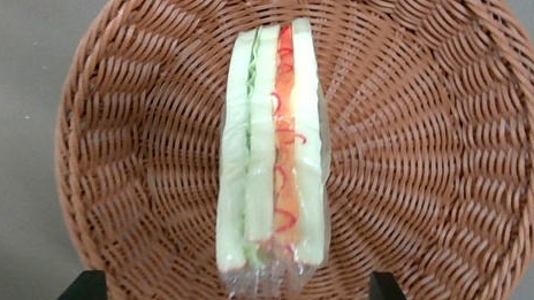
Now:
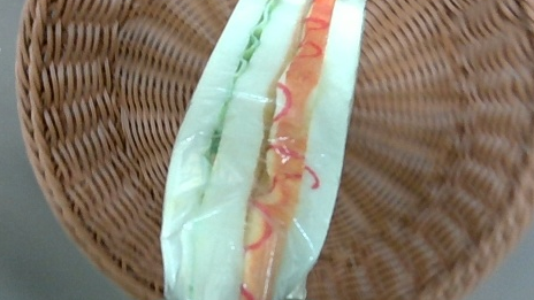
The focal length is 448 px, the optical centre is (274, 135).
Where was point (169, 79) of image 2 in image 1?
[196, 141]
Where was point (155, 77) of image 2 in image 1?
[182, 139]
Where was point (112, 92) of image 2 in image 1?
[139, 154]
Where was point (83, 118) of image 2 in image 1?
[114, 180]
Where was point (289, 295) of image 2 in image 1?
moved
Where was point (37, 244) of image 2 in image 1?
out of view
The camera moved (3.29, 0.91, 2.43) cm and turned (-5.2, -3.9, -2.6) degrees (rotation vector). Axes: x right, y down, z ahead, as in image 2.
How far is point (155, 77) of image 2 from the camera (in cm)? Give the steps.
Match in image 1: (182, 139)
Lens distortion: small
Without the rotation = (182, 139) rotated by (5.2, 3.9, 2.6) degrees = (214, 95)
Disparity in x = 214 - 155 = 59 px
Pixels from centre = 214 - 274 = -60 px
Depth = (focal length * move right - pixels from centre * move ahead) / disparity = (448 * 3.29 - (-60) * 2.43) / 59 = (1473.92 - (-145.8)) / 59 = 1619.72 / 59 = 27.5 cm
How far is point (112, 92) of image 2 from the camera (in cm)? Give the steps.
Match in image 1: (139, 154)
Lens distortion: small
Without the rotation = (139, 154) rotated by (5.2, 3.9, 2.6) degrees = (172, 108)
Disparity in x = 172 - 112 = 60 px
Pixels from centre = 172 - 274 = -102 px
Depth = (focal length * move right - pixels from centre * move ahead) / disparity = (448 * 3.29 - (-102) * 2.43) / 60 = (1473.92 - (-247.86)) / 60 = 1721.78 / 60 = 28.7 cm
